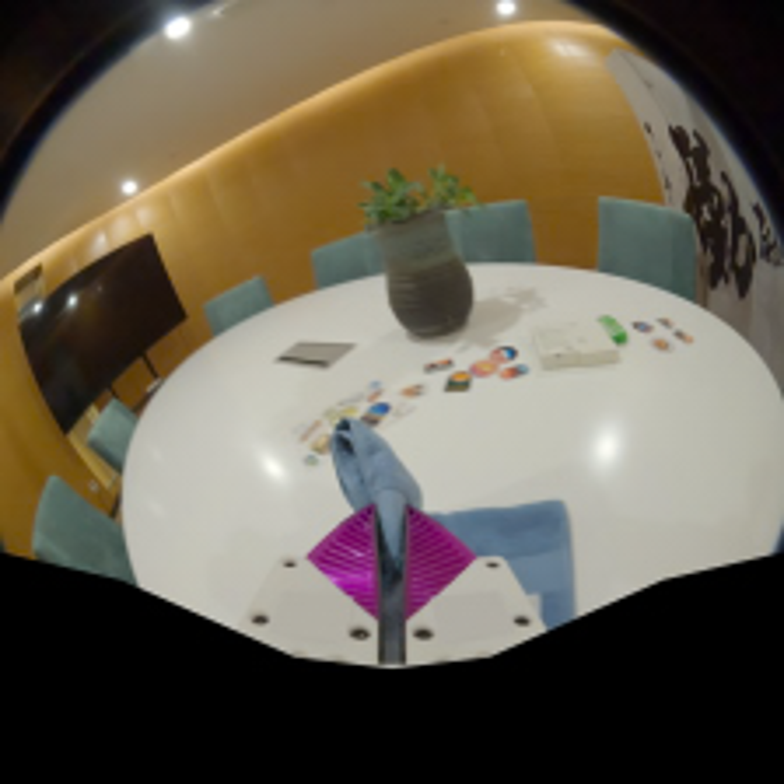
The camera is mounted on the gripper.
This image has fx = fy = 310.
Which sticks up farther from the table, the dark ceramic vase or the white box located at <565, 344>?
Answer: dark ceramic vase
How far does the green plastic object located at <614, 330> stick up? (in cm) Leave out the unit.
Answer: 2.2
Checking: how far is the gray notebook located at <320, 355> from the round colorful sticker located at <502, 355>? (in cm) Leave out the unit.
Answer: 49.9
